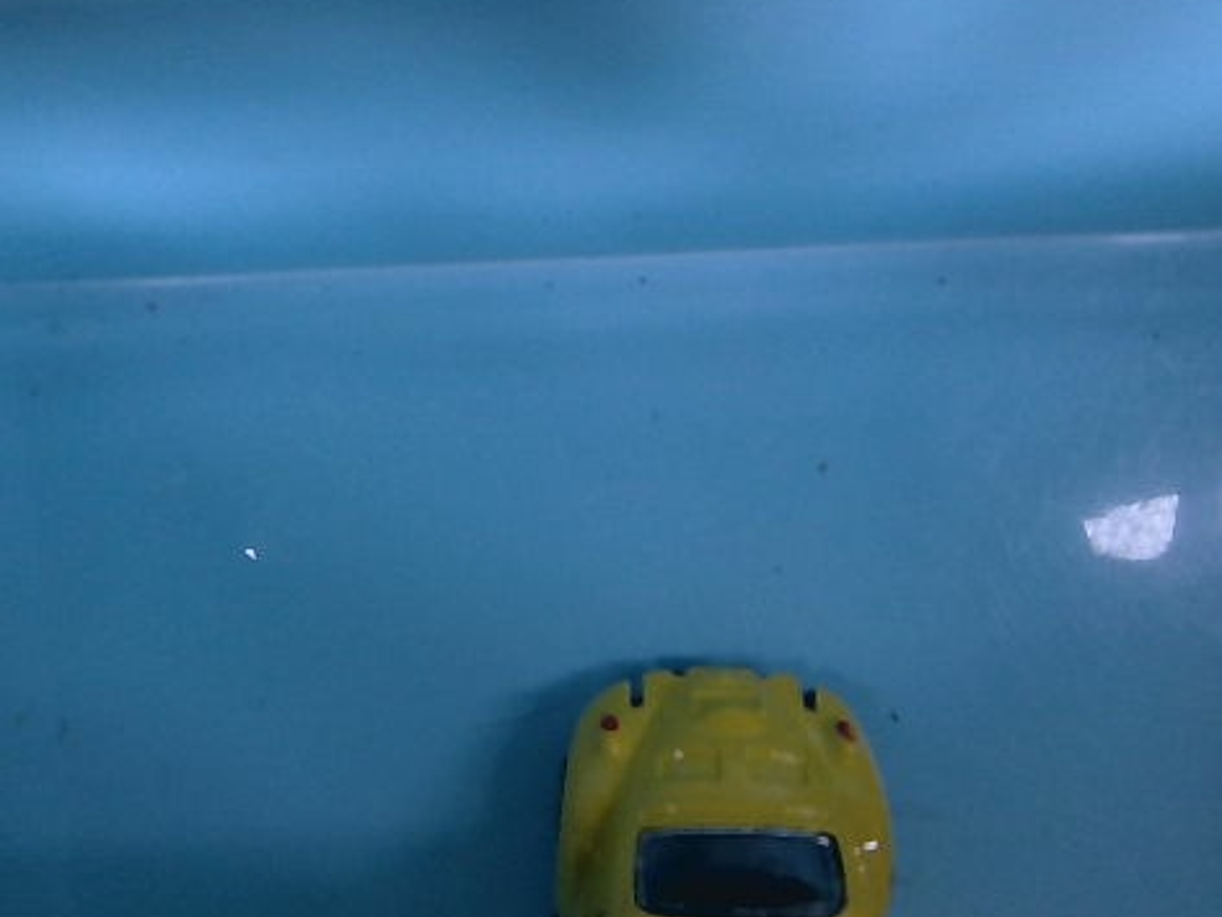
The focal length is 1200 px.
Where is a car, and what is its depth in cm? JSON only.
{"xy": [726, 814], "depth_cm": 15.0}
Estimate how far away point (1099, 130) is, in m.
0.146
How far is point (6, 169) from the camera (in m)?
0.142
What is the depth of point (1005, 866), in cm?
18.8
